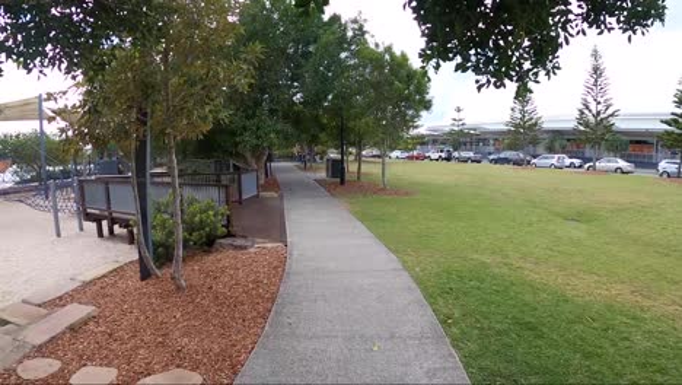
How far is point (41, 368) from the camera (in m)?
4.371
